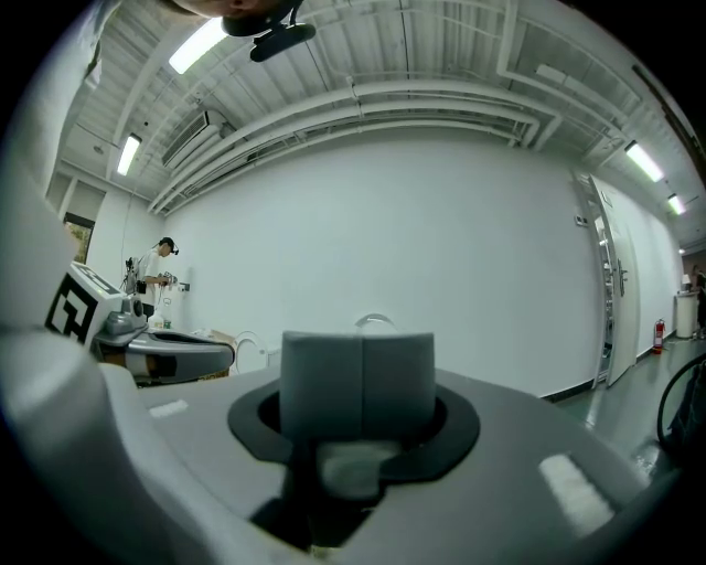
1. Please tell me the depth of the spot at pixel (x=343, y=161) as seen from the camera. Answer in cm. Roughly is fine.
126
2. Guess how far the spot at pixel (x=355, y=267) is from the lens. Answer in cm. Roughly is fine.
109
3. Depth estimate for the spot at pixel (x=392, y=273), please. Answer in cm. Roughly is fine.
103
4. How far away does the spot at pixel (x=363, y=230) sit from the point where this was shot (cm)? Roughly is fine.
112
5. Depth of the spot at pixel (x=225, y=243) from the viewer (cm)? Roughly is fine.
146
6. Which one's nearer, the spot at pixel (x=301, y=160) or the spot at pixel (x=372, y=324)?
spot at pixel (x=372, y=324)
7. The spot at pixel (x=372, y=324) from the spot at pixel (x=301, y=160), distance (cm)? Roughly is fine.
162
